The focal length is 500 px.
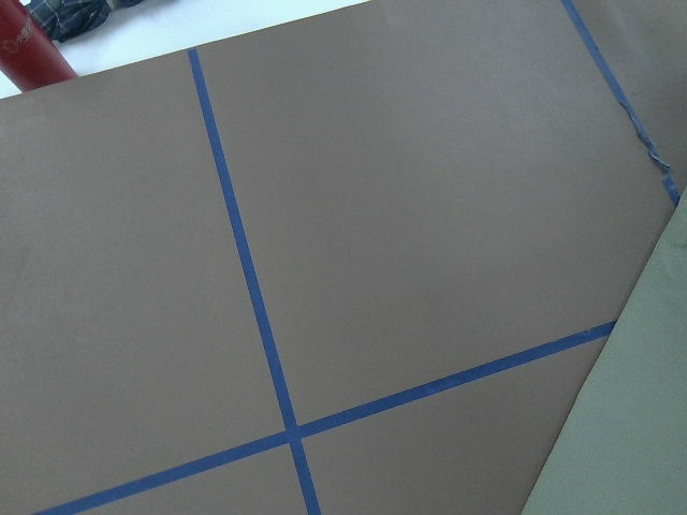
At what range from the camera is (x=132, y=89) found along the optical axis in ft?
1.67

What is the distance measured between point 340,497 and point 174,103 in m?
0.40

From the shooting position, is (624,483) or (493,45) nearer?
(624,483)

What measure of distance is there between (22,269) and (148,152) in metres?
0.16

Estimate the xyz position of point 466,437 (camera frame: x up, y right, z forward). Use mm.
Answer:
(-145, 100, 408)

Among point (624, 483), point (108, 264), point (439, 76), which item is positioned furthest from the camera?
point (439, 76)

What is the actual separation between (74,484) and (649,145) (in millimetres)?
598

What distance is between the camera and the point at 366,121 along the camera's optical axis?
49.5cm

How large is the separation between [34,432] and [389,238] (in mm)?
342

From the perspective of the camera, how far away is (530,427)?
410 millimetres

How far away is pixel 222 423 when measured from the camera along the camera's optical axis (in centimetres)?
41.3

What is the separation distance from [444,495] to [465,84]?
0.38m

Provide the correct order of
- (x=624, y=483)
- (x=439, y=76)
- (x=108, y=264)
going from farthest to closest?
(x=439, y=76) → (x=108, y=264) → (x=624, y=483)

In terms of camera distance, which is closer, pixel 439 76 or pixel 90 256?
pixel 90 256

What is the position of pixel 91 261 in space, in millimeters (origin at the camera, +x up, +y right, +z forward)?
(-1, -230, 455)

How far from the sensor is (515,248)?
0.46 metres

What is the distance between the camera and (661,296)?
0.44 metres

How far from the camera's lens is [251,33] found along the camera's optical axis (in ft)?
1.73

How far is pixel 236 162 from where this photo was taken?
48.3 cm

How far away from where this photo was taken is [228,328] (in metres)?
0.44

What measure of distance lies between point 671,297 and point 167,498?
0.46 meters

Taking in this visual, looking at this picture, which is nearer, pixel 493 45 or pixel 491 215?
pixel 491 215

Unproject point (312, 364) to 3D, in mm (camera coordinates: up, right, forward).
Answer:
(-89, -27, 426)
